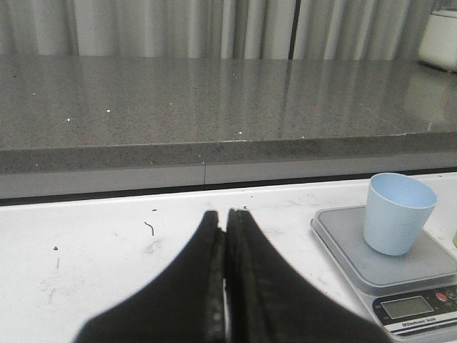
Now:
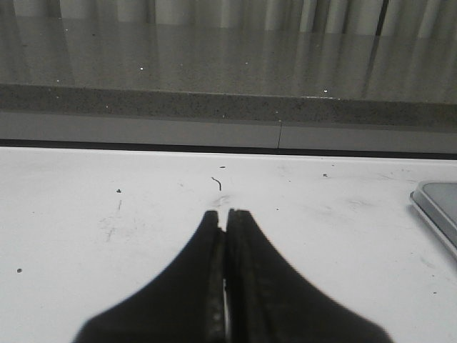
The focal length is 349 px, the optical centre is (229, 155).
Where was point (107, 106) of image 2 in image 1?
[37, 165]
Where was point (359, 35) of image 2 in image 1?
[274, 60]
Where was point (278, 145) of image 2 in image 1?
[204, 181]
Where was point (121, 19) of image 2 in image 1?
[43, 53]
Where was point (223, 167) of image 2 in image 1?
[154, 210]
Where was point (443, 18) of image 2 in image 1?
[344, 41]
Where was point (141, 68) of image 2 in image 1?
[68, 119]
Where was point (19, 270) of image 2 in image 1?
out of view
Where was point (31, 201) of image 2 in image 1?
out of view
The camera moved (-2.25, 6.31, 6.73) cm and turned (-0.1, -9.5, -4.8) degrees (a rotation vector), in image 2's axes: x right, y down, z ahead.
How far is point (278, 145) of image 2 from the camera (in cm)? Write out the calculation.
In image 1: (204, 181)
Lens distortion: small
Without the rotation = (204, 181) rotated by (0.1, 9.5, 4.8) degrees = (260, 181)
Parallax in y = 181 - 145 = 36 px
Pixels from centre = 181 - 155 = 26 px
Depth = (focal length · move down - pixels from centre · move ahead) / parallax = (349 · 6.31 - 26 · 6.73) / 36 = (2202.19 - 174.98) / 36 = 2027.21 / 36 = 56.3 cm
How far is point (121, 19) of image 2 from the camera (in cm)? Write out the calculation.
In image 1: (43, 53)
Lens distortion: small
Without the rotation = (43, 53) rotated by (0.1, 9.5, 4.8) degrees = (120, 47)
Parallax in y = 47 - 19 = 28 px
Pixels from centre = 47 - 155 = -108 px
Depth = (focal length · move down - pixels from centre · move ahead) / parallax = (349 · 6.31 - (-108) · 6.73) / 28 = (2202.19 - (-726.84)) / 28 = 2929.03 / 28 = 104.6 cm
